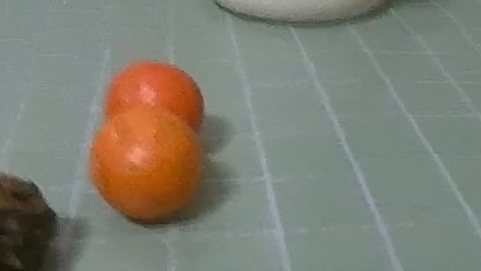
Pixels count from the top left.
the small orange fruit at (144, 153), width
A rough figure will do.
Around 4 cm
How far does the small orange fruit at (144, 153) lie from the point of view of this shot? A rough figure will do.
Around 22 cm
